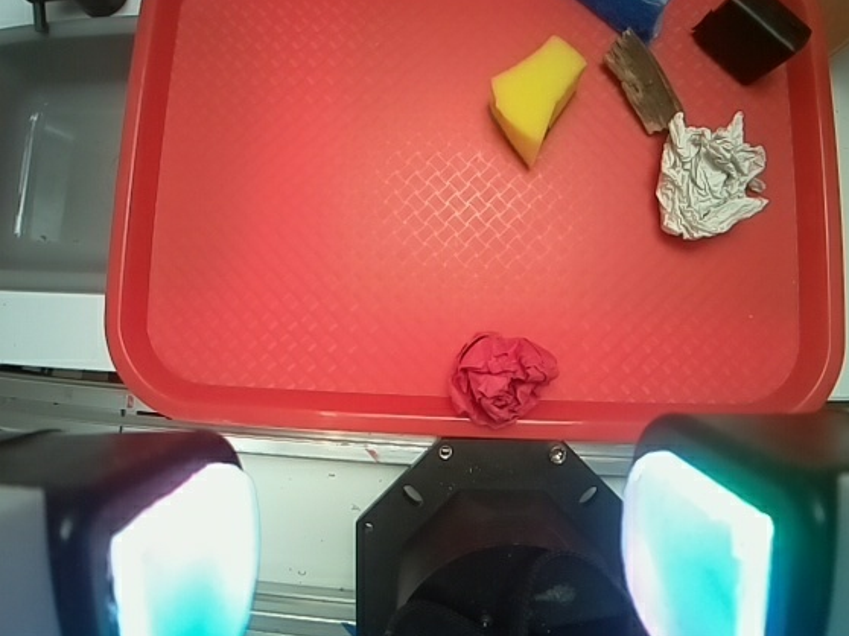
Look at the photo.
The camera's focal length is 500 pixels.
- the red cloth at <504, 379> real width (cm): 5
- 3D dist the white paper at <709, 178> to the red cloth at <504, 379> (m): 0.16
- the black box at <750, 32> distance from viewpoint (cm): 27
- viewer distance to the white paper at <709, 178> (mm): 276
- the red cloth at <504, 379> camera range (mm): 263
